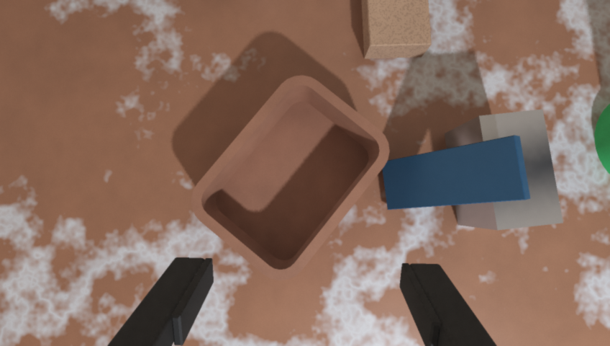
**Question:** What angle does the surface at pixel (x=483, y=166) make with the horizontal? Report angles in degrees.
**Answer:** 48 deg

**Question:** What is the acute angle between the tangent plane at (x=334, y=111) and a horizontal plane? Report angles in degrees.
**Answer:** 89 deg

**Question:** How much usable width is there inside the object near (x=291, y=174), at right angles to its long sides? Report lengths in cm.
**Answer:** 8.4 cm

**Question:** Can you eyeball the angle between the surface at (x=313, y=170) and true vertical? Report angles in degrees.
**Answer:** 90 deg

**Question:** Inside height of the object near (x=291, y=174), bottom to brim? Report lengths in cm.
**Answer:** 4.1 cm

